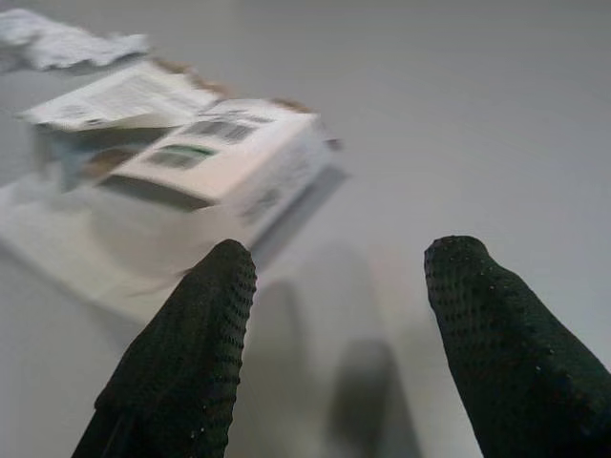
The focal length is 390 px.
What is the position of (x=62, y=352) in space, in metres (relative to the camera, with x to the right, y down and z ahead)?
(-0.075, 0.037, 0.118)

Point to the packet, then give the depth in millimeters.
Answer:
(206, 162), 139 millimeters

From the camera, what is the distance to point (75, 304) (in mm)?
131

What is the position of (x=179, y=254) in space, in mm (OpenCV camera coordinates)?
(-46, 8, 137)

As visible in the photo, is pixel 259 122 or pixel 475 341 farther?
pixel 259 122

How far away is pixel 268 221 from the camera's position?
0.152 m

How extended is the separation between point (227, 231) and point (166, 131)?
0.212 ft

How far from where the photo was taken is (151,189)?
0.437ft

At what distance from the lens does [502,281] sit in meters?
0.073

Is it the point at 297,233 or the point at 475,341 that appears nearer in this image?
the point at 475,341

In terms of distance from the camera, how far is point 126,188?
0.137 metres

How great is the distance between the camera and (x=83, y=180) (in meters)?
0.159

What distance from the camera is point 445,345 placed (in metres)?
0.097

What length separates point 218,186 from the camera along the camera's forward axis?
0.424 feet

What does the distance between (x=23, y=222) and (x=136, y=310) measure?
0.246 feet

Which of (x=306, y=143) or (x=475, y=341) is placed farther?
(x=306, y=143)

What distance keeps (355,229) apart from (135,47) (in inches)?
9.67

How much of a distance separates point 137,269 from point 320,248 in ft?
0.224
